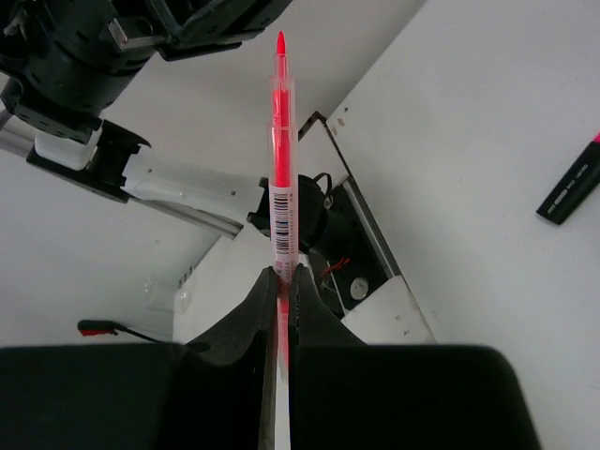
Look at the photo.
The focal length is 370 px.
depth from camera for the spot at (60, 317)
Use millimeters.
973 millimeters

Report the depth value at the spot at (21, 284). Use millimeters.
868 millimeters

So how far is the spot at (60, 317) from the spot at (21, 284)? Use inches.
5.9 inches

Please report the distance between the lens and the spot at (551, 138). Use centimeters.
35.0 centimeters

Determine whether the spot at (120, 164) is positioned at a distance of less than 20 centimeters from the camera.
no

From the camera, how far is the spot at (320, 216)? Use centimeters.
46.1 centimeters

